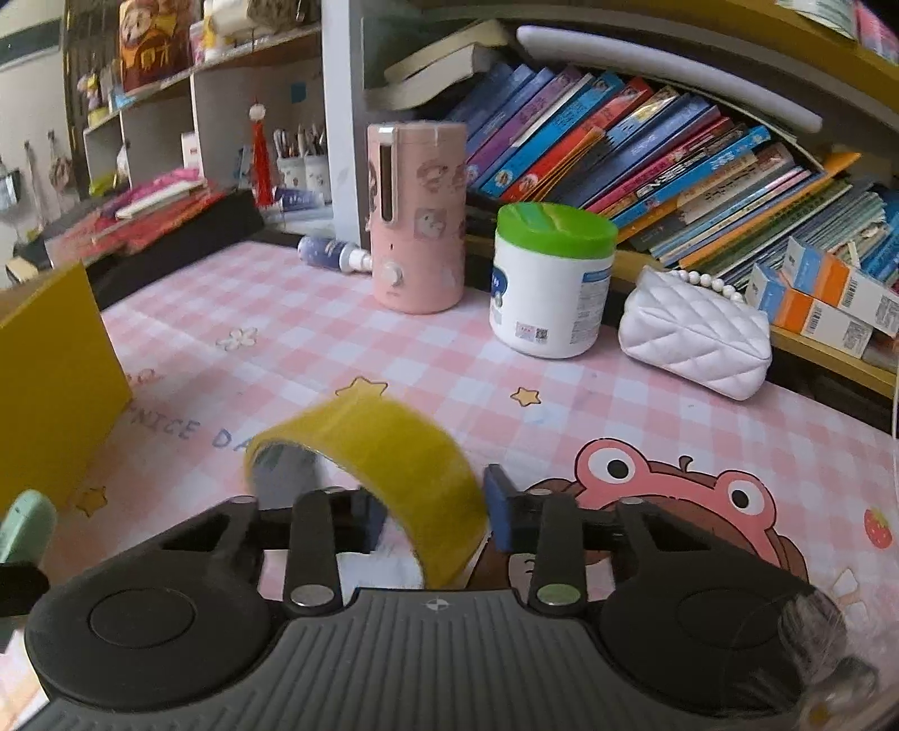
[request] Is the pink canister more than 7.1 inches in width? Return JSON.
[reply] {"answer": false}
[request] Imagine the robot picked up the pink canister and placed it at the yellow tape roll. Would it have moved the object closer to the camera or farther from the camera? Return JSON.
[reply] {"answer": "closer"}
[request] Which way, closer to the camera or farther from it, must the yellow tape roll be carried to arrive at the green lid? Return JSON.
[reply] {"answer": "farther"}
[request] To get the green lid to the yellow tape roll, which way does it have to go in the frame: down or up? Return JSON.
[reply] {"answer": "down"}
